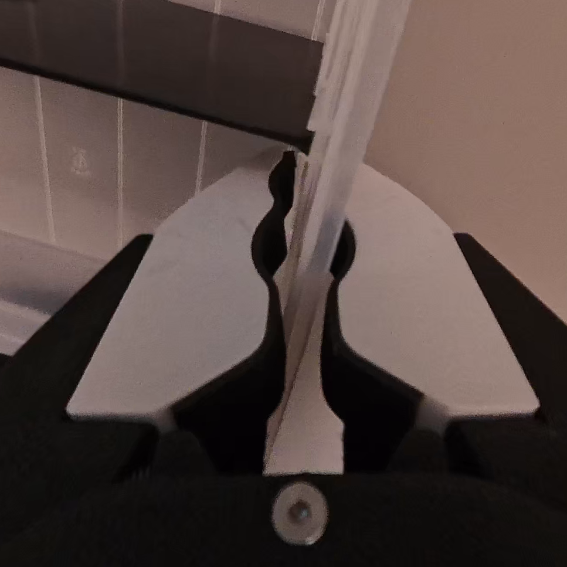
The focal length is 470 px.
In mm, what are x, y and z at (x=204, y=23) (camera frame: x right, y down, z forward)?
(-26, -84, 139)

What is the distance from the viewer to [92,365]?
7.6 centimetres

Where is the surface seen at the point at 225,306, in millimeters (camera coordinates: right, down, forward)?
(-10, 3, 83)

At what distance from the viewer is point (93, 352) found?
0.08 m

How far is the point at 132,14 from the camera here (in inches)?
5.26

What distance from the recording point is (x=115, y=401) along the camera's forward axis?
7.2cm

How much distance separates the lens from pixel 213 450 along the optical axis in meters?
0.08

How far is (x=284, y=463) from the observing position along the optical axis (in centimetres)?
32.5

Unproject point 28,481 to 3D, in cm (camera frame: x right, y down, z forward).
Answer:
(-3.0, 2.2, 6.5)

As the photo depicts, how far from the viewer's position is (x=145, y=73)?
4.36 inches

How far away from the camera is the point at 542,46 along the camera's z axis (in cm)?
13.4

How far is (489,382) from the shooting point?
70mm
